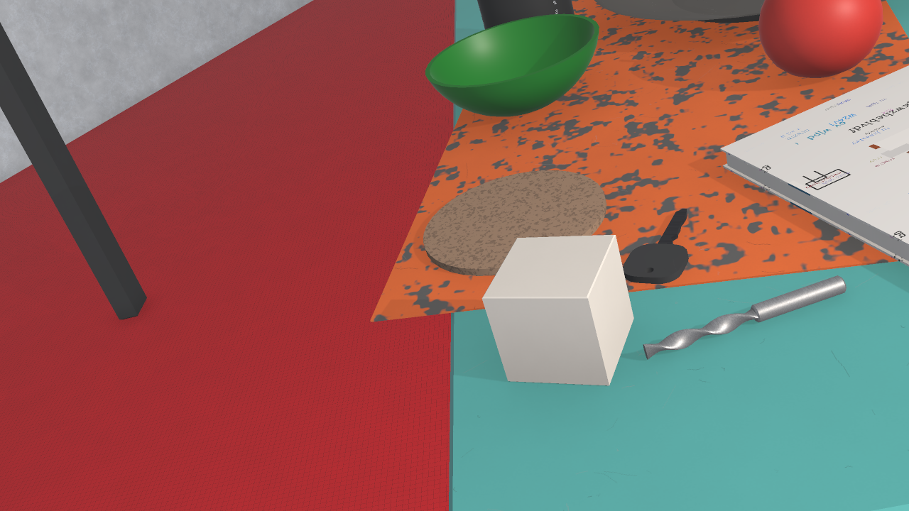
d_depth(the coaster seen at (510, 215), the block seen at (560, 309)): 5 inches
depth reading for the bowl seen at (514, 59): 26 inches
point (445, 257) observed depth: 18 inches
point (501, 304) compared to point (220, 441), nearer: Point (501, 304)
larger camera distance point (630, 84) or point (765, 15): Point (630, 84)
the bowl seen at (514, 59) distance from the coaster seen at (510, 215): 8 inches
spatial distance the block seen at (560, 309) to point (220, 441): 50 inches
point (160, 442) vs point (442, 246) nearer: Point (442, 246)
